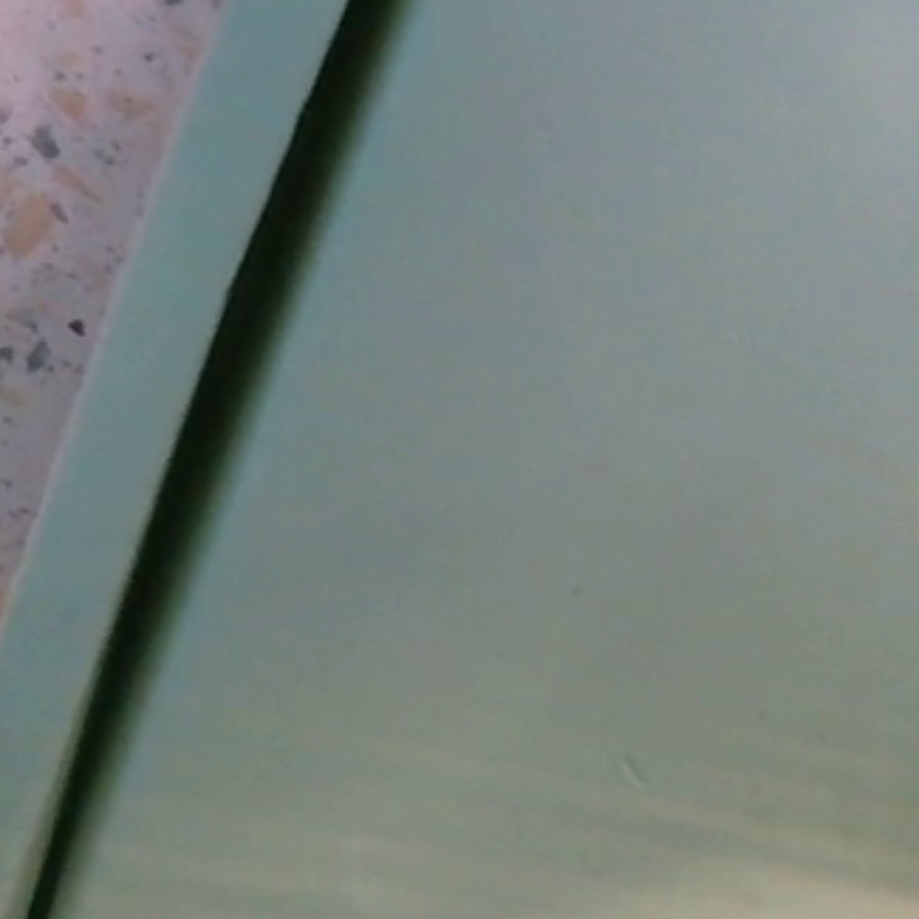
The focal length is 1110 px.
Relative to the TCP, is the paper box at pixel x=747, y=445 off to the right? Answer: yes
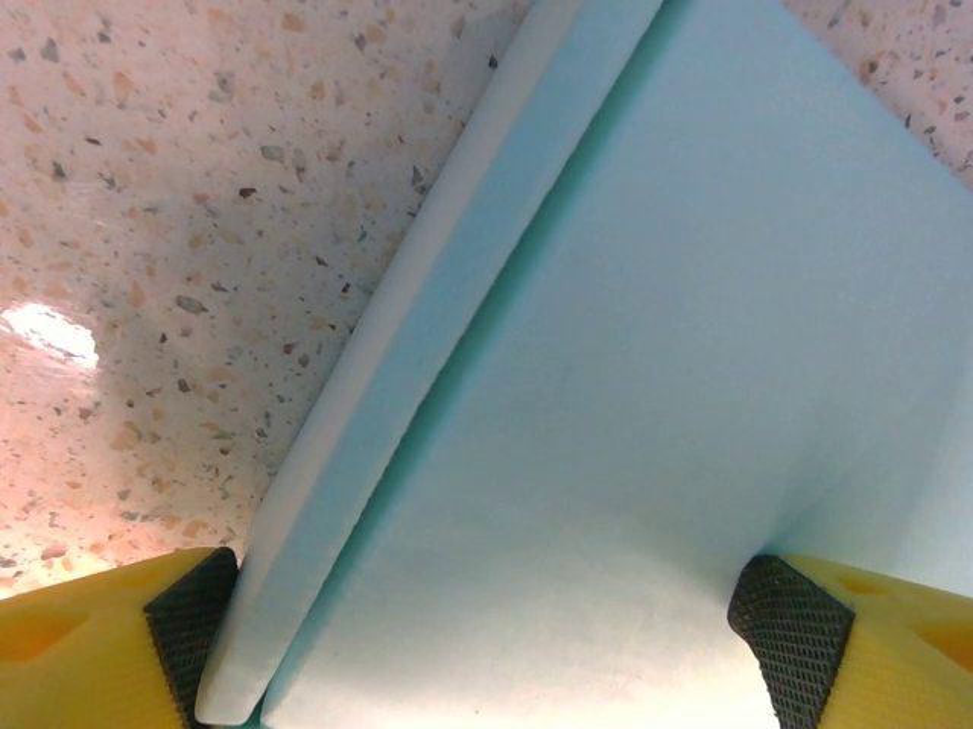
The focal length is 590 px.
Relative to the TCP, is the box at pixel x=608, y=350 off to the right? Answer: yes
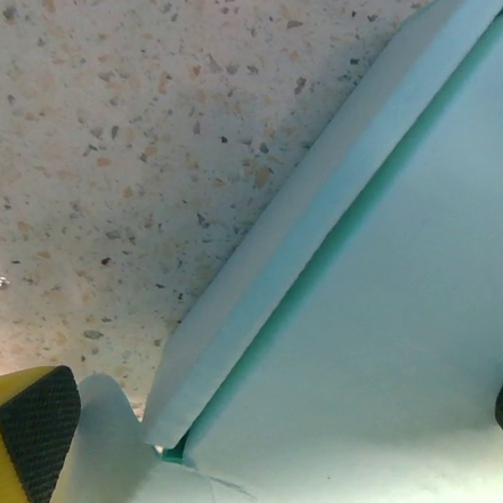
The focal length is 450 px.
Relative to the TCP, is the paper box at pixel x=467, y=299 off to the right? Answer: yes
